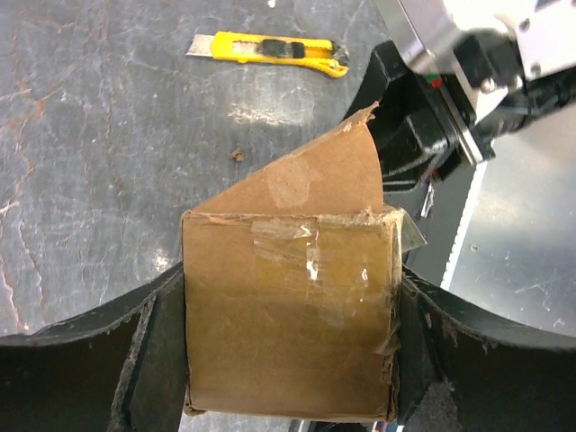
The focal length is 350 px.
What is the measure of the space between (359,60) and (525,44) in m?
0.25

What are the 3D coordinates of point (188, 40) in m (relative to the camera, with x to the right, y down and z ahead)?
(-0.091, -0.154, 0.304)

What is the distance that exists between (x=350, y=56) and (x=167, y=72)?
0.573 feet

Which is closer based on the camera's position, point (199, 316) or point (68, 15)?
point (199, 316)

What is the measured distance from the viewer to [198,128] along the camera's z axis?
1.025ft

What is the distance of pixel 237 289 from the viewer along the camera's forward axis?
0.11 meters

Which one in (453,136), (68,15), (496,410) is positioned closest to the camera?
(496,410)

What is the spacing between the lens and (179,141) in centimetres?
30.9

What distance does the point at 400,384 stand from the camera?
10.9cm

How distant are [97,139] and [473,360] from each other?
0.31 metres

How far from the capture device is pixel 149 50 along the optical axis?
0.970ft

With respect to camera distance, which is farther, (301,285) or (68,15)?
(68,15)

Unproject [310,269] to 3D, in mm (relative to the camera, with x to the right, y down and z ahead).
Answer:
(5, 16, 111)

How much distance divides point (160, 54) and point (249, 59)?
0.249 feet

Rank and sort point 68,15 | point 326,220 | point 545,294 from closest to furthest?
1. point 326,220
2. point 68,15
3. point 545,294

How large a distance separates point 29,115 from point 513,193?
496 mm

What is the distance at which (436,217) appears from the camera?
15.29 inches

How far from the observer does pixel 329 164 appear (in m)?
0.11

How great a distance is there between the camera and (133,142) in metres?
0.30

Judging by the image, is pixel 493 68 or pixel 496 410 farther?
pixel 493 68

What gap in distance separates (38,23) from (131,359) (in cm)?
30.9

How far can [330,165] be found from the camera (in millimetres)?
110

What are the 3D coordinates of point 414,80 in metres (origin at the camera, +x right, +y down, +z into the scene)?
(0.059, -0.067, 0.171)
